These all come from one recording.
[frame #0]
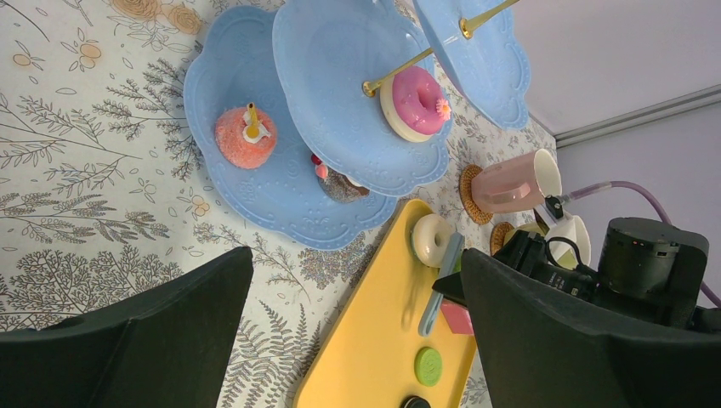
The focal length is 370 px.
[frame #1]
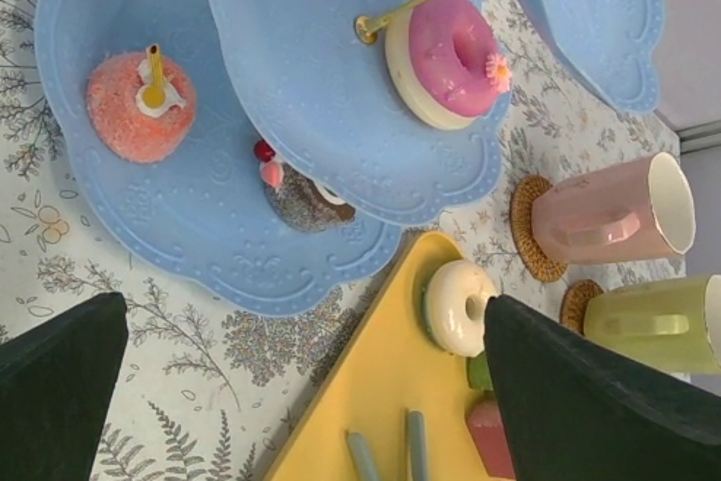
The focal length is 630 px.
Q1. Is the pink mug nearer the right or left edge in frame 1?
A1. right

